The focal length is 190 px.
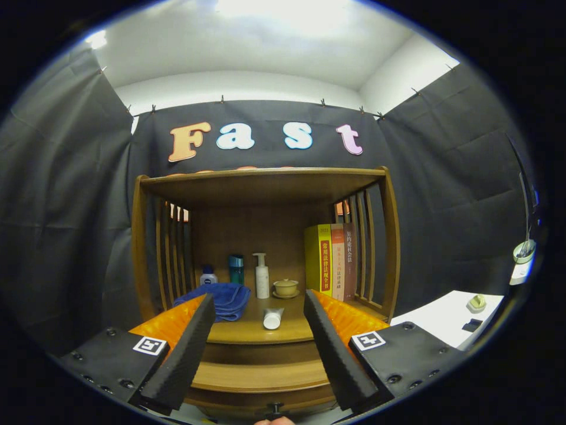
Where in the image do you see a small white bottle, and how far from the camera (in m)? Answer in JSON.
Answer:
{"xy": [208, 276], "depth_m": 0.731}

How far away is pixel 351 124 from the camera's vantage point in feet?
4.831

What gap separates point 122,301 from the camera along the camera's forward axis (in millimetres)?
696

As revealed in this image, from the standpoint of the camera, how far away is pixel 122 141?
91.5cm

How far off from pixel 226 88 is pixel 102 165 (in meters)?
1.352

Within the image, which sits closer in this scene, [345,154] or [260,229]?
[260,229]

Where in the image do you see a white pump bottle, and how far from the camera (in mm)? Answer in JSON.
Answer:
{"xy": [262, 276], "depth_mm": 732}

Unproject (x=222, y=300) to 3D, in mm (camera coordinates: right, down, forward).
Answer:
(-183, 316, 528)

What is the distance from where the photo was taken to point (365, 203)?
59.4 cm

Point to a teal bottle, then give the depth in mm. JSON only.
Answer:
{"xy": [236, 269], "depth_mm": 754}

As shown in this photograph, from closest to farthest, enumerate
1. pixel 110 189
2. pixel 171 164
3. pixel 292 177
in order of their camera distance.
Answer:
pixel 292 177
pixel 110 189
pixel 171 164

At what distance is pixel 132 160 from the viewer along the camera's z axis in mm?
996

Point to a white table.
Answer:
[450, 316]

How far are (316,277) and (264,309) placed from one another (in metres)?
0.219

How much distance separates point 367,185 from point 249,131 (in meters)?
1.018

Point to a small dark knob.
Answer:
[276,408]

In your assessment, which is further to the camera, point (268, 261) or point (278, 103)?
point (278, 103)

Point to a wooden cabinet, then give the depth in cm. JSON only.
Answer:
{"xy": [262, 177], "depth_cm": 45.0}

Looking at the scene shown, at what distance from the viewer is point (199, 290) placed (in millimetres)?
582

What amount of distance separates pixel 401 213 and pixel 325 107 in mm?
1229

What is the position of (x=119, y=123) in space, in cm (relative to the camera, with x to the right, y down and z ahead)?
(-113.0, -77.2, 85.5)

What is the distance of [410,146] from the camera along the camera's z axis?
132.3cm

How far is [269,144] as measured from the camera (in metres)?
1.258
